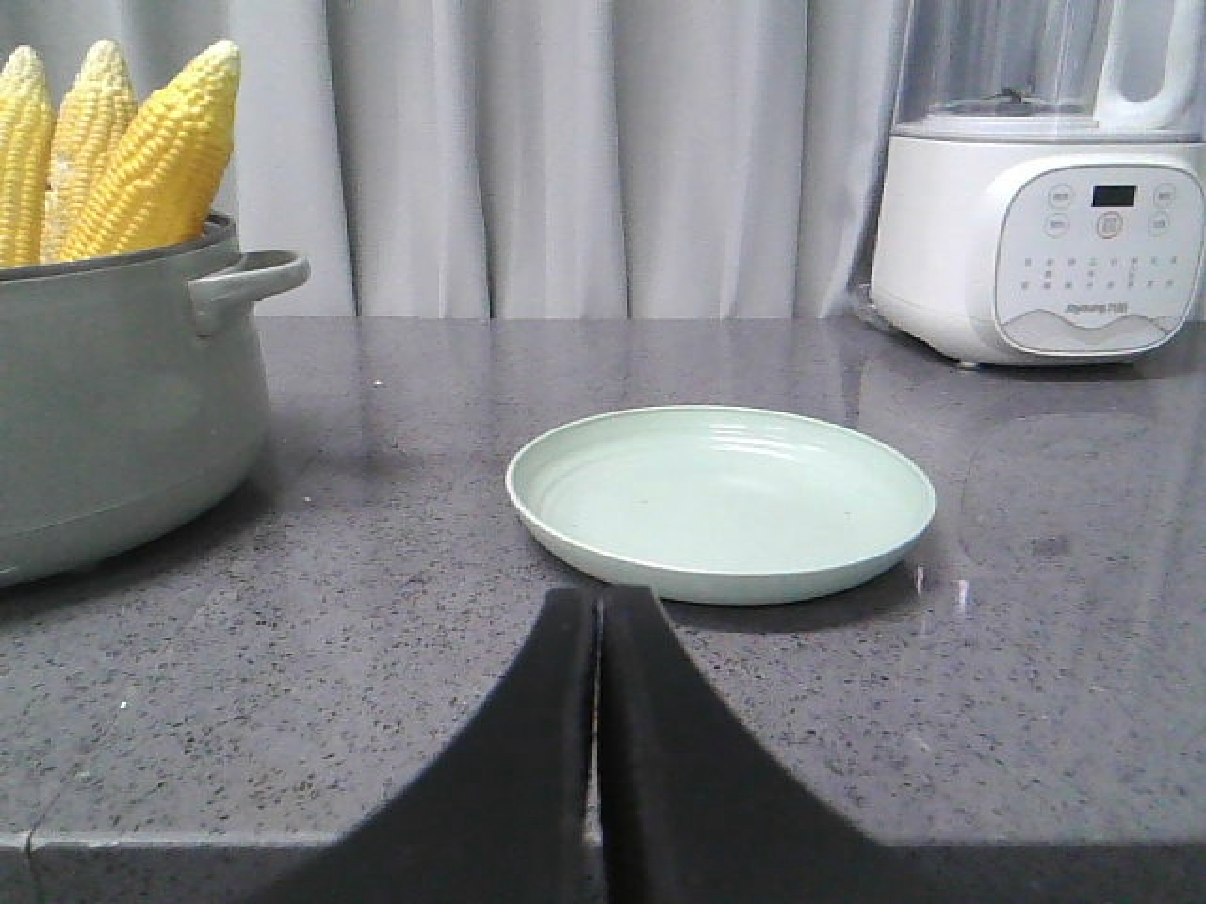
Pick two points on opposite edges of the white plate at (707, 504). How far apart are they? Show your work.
Actual span ≈ 18.5 cm
Opposite edges: (508, 490), (929, 520)
Span in the image = √((929 - 508)² + (520 - 490)²) = 422 px
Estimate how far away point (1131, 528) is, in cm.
45.5
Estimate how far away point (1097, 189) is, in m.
0.628
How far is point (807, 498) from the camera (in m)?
0.461
